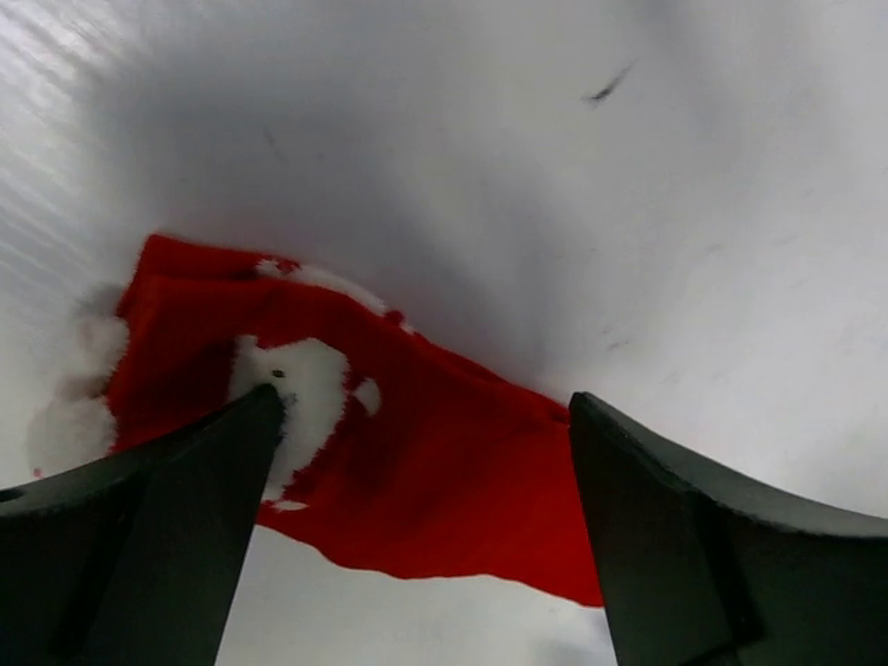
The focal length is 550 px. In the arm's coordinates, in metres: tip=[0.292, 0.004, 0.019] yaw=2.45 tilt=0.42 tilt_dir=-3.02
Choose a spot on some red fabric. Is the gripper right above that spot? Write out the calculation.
Red fabric: pixel (448, 484)
Spot straight below the gripper: (415, 389)
Gap right in the picture ≈ 0.009 m
Gap up in the picture ≈ -0.039 m
Picture right, in the arm's axes = (cos(yaw), sin(yaw)) = (cos(2.45), sin(2.45)) = (-0.770, 0.638)
Picture up, in the arm's axes = (-sin(yaw), cos(yaw)) = (-0.638, -0.770)
Move = gap right * picture right + gap up * picture up = 0.009 * (-0.770, 0.638) + (-0.039) * (-0.638, -0.770) = (0.018, 0.036) m
Target = tip + move = (0.292, 0.004) + (0.018, 0.036) = (0.310, 0.040) m
Length of the move = sqrt(0.018^2 + 0.036^2) = 0.040 m
Lined up (within 0.02 m)? 0.040 >= 0.02, so no
